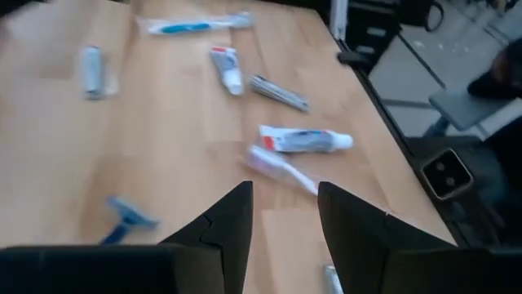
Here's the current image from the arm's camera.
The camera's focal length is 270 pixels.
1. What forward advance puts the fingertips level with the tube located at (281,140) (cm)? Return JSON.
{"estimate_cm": 17}
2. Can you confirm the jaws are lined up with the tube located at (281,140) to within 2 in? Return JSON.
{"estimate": true}
